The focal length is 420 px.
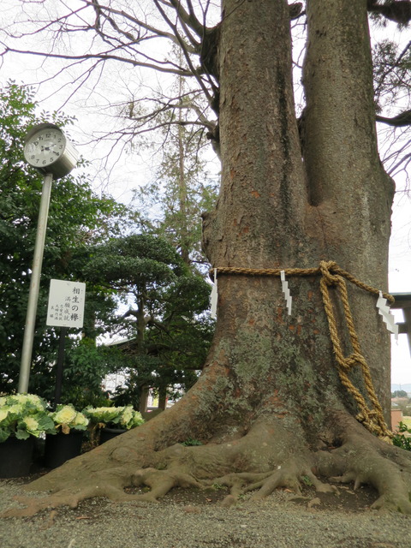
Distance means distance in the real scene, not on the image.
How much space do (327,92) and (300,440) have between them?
2.67 meters

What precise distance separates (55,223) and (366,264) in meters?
4.50

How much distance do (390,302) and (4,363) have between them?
4.49 m

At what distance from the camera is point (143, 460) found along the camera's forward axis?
2299 millimetres

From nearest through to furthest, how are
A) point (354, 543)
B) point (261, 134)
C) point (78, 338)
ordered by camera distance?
point (354, 543) → point (261, 134) → point (78, 338)

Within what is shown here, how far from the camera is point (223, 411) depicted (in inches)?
102

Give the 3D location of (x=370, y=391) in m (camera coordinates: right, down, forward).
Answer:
(1.02, 0.73, 2.60)

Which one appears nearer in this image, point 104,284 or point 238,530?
point 238,530

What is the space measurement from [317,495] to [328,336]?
992 mm

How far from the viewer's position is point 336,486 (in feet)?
7.16

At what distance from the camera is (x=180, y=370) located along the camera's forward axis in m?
5.97

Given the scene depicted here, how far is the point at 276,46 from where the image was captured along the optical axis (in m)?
3.37

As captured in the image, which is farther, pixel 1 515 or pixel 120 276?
pixel 120 276

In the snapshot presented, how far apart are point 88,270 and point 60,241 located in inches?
34.5

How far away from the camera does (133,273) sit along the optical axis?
5676 mm

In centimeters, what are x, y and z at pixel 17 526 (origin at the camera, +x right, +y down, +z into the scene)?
(-74, 99, 165)

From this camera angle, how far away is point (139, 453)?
2.32 m

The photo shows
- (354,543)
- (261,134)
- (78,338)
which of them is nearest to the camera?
(354,543)

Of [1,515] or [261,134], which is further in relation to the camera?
[261,134]

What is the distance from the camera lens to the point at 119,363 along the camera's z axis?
500 cm

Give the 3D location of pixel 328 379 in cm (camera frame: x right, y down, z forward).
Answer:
(77, 66, 265)

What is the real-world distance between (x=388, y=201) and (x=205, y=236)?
4.87ft

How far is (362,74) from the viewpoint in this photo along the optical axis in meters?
3.44
